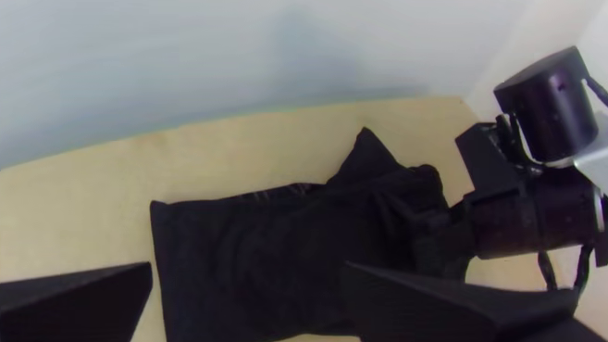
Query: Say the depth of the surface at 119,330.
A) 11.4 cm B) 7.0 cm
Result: B) 7.0 cm
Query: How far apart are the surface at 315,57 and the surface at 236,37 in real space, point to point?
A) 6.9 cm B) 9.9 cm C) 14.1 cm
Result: C) 14.1 cm
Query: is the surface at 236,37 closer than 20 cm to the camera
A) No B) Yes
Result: A) No
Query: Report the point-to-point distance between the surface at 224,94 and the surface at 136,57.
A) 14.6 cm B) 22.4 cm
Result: A) 14.6 cm
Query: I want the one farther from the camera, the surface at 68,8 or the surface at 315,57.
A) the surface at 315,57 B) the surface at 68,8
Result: A) the surface at 315,57
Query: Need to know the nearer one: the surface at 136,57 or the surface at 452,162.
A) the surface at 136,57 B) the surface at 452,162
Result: A) the surface at 136,57
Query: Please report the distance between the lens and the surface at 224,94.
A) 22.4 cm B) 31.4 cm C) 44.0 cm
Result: C) 44.0 cm
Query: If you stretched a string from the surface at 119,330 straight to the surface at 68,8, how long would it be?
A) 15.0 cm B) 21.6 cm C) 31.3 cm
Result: C) 31.3 cm
